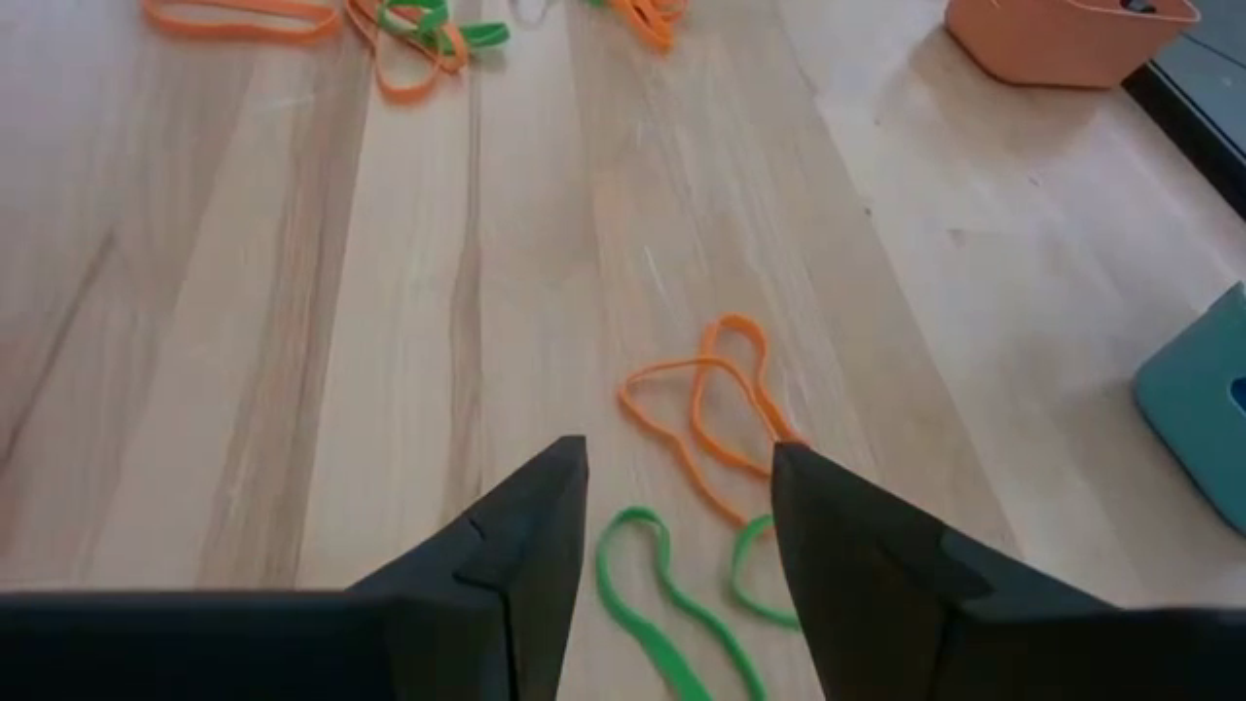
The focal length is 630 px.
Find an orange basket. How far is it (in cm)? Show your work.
Pixel: (1040, 41)
Endpoints: (962, 43), (1165, 43)
Size in the image = 1165 - 962 = 203 px
True size: about 14.1 cm
Distance from the camera = focal length * true size / size in the image = 630 * 14.1 / 203 = 43.8 cm
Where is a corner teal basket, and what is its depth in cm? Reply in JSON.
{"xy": [1192, 380], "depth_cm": 25.2}
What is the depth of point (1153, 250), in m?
0.36
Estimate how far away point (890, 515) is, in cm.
7.7
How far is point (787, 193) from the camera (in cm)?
30.4
